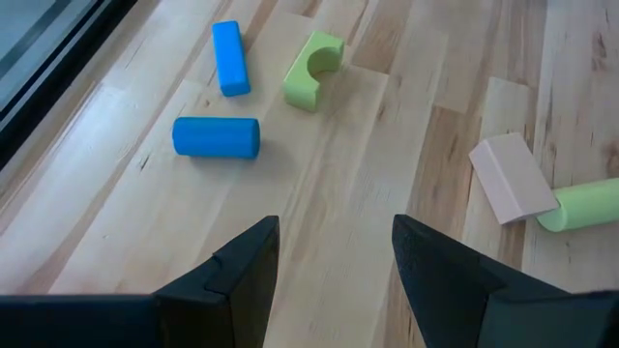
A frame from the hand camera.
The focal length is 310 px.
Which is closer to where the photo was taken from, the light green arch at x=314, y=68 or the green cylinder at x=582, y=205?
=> the green cylinder
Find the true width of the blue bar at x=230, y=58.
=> around 2.7 cm
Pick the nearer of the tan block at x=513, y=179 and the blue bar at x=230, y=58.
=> the tan block
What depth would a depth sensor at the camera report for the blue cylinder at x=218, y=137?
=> around 23.7 cm
